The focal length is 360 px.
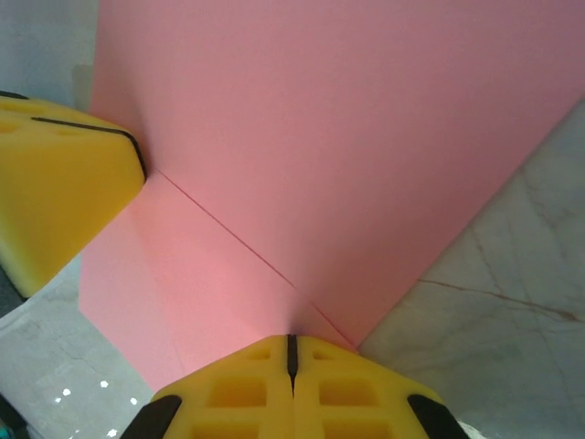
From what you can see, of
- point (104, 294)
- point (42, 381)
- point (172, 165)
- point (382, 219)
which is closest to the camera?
point (382, 219)

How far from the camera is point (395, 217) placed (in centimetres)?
6.7

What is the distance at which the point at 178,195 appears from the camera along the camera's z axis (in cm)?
9.7

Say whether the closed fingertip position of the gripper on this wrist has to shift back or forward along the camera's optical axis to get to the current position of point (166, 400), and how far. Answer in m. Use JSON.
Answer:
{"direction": "back", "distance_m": 0.030}

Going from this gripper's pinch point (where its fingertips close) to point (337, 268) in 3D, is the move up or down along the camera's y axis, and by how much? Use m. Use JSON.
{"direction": "up", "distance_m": 0.025}

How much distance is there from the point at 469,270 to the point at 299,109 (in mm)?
43

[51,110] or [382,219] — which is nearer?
[382,219]

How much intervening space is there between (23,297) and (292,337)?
0.061 meters

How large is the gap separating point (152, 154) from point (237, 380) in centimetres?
6.2

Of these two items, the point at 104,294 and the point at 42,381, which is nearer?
the point at 104,294

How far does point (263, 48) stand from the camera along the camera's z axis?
0.225 ft

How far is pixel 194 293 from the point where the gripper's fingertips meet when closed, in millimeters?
37

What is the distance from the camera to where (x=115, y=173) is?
89mm

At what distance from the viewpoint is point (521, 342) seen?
0.205 feet

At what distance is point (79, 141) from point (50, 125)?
10 millimetres

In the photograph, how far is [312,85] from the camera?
0.066 m

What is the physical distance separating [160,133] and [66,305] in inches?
4.76

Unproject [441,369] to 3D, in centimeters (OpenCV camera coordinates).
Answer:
(3.1, 3.1, 7.3)

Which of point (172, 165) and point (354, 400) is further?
point (172, 165)

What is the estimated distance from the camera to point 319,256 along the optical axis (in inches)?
3.11

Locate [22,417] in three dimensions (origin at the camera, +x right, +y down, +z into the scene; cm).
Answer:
(-22.6, 16.7, 30.3)

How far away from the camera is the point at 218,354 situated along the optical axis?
114 mm

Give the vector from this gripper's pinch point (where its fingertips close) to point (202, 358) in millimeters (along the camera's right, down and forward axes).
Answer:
(-30, 11, 27)

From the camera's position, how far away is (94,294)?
14.6 centimetres

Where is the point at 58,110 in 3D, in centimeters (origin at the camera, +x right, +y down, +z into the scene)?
(-6.4, -3.1, 9.8)

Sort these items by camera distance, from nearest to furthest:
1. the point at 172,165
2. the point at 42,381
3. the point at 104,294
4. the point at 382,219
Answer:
1. the point at 382,219
2. the point at 172,165
3. the point at 104,294
4. the point at 42,381

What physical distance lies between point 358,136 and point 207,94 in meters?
0.036
